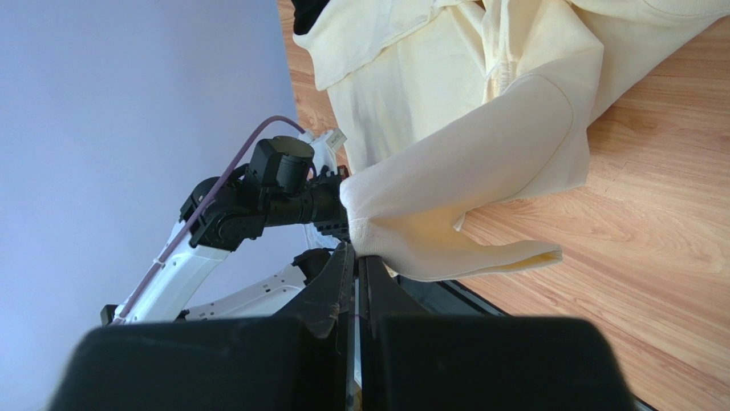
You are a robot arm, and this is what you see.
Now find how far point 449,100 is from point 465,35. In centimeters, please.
7.4 centimeters.

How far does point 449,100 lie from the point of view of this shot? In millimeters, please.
428 millimeters.

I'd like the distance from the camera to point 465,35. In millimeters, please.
375 millimeters.

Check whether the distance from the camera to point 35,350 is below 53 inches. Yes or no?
Yes.

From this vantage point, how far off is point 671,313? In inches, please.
12.0 inches.

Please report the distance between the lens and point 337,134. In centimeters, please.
55.4 centimeters.

